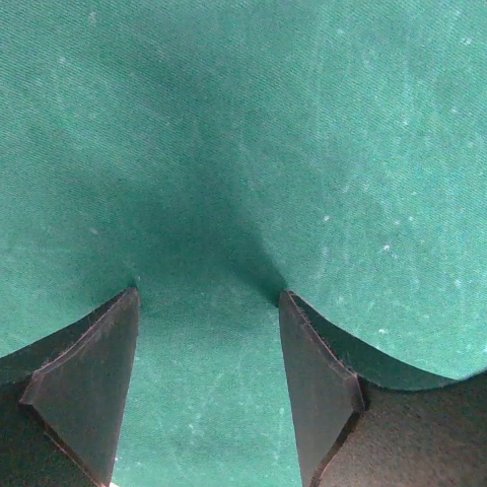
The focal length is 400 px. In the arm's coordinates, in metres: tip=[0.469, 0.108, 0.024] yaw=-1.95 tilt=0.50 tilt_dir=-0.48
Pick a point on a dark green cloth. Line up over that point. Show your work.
Dark green cloth: at (197, 151)
Where the gripper would land: (208, 289)
Gap right in the picture ≈ -0.003 m
Gap up in the picture ≈ 0.054 m
Picture right, in the arm's axes = (cos(yaw), sin(yaw)) = (cos(-1.95), sin(-1.95)) = (-0.370, -0.929)
Picture up, in the arm's axes = (-sin(yaw), cos(yaw)) = (0.929, -0.370)
Move = gap right × picture right + gap up × picture up = -0.003 × (-0.370, -0.929) + 0.054 × (0.929, -0.370) = (0.051, -0.017) m
New position = tip + move = (0.469, 0.108) + (0.051, -0.017) = (0.520, 0.091) m
Distance to move = √(0.051² + (-0.017)²) = 0.054 m
Lined up before the move (within 0.02 m)? 0.054 ≥ 0.02, so no
